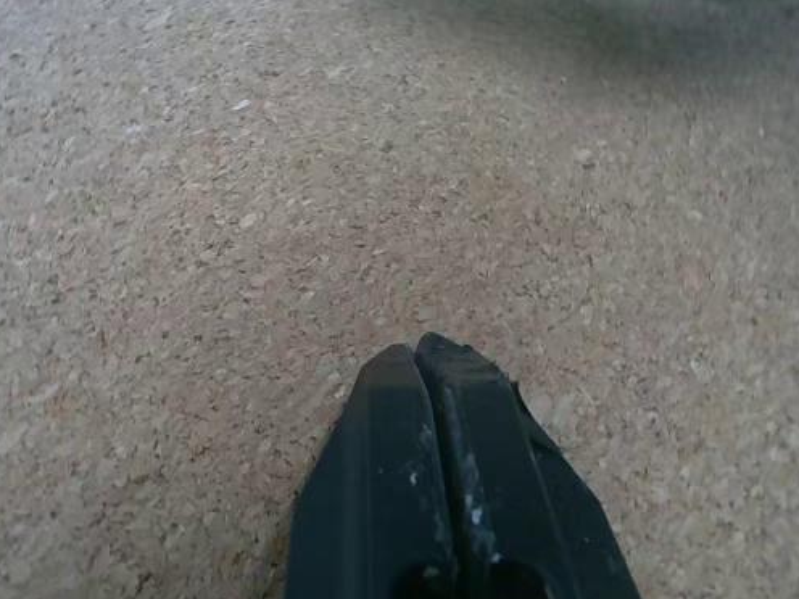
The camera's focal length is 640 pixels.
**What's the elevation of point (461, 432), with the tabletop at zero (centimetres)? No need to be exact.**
~3 centimeters

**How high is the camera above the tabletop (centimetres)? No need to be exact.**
~9 centimeters

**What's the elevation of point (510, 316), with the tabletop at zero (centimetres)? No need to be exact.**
~0 centimeters

